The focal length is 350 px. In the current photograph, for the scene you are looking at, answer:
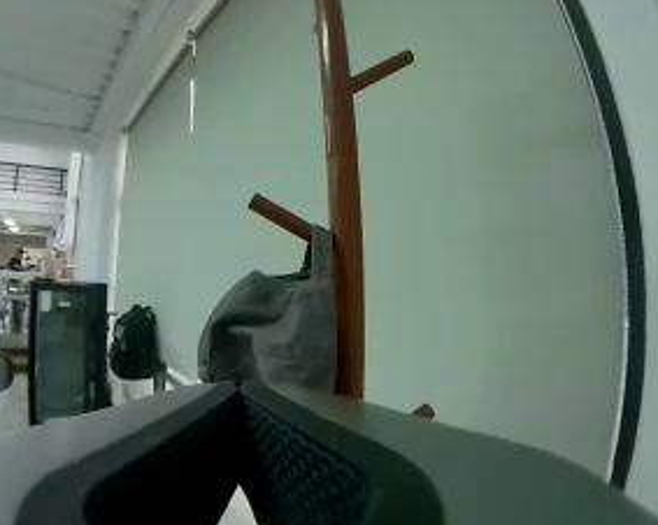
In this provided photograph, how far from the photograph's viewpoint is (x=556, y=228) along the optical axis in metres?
0.656

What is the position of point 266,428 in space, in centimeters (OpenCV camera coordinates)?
(-1.6, 4.7, 9.5)

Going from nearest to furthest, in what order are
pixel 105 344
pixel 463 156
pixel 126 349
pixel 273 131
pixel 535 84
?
pixel 535 84 < pixel 463 156 < pixel 273 131 < pixel 105 344 < pixel 126 349

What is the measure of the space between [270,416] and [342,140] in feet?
0.999

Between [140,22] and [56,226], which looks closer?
[140,22]

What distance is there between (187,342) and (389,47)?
1.731 meters

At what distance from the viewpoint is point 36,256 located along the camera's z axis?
3.702 metres

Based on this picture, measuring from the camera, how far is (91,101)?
253.6 centimetres

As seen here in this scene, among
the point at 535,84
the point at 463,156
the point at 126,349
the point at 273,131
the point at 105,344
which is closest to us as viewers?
the point at 535,84

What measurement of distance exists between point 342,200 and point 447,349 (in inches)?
23.85

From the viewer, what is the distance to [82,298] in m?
1.508

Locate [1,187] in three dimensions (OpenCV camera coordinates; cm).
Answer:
(-414.7, -83.4, 321.9)

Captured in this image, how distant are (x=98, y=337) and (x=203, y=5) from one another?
191.9cm

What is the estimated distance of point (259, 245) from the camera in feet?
4.472

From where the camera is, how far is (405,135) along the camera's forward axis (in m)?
0.885

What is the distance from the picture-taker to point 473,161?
76.8 cm

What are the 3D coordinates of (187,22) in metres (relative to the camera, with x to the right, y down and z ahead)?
(-0.815, -1.453, 1.695)

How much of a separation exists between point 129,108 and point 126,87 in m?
0.290

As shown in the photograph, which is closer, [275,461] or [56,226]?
[275,461]

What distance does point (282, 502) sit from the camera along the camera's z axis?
0.091 m

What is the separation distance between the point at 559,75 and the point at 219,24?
1739mm

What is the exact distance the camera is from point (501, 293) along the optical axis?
0.741 meters

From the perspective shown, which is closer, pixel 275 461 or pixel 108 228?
pixel 275 461
